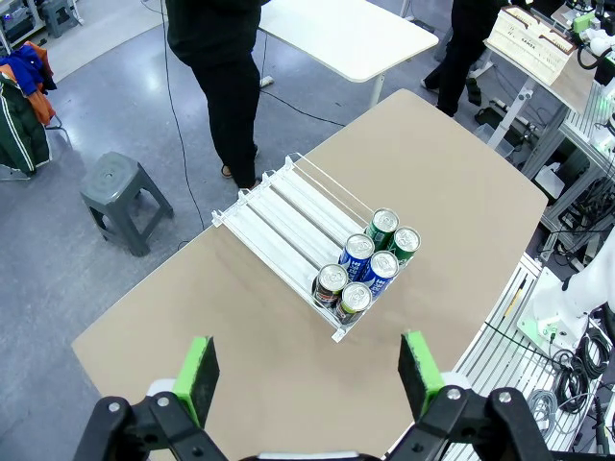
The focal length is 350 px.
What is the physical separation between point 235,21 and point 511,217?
3.280 ft

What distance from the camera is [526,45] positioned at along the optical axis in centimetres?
116.7

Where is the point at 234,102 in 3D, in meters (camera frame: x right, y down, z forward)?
(-0.282, -0.497, 1.238)

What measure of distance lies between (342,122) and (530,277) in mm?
1635

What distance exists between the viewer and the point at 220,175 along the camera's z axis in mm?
1942

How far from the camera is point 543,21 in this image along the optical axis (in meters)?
1.196

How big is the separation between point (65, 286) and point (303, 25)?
1.713 m

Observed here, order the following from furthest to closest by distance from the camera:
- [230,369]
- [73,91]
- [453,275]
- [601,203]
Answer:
[73,91]
[601,203]
[453,275]
[230,369]

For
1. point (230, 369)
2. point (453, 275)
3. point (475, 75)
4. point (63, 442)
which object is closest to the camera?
point (230, 369)

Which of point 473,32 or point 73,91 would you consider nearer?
point 473,32

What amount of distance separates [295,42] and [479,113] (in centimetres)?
185.9

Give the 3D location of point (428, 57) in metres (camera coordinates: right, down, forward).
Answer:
(1.081, -1.593, 2.739)

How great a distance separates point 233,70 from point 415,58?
2229mm

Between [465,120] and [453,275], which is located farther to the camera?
[465,120]

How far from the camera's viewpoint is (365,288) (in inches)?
23.01

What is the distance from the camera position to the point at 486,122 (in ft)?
7.662

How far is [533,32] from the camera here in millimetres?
1095

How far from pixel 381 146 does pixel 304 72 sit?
5.985 feet

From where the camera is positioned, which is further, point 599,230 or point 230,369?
point 599,230

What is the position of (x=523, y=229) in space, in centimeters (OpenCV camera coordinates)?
(58.8, -0.9, 82.5)

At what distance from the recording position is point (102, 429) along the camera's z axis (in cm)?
8.0

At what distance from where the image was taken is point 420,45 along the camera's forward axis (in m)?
1.217

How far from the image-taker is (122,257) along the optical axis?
5.339 ft
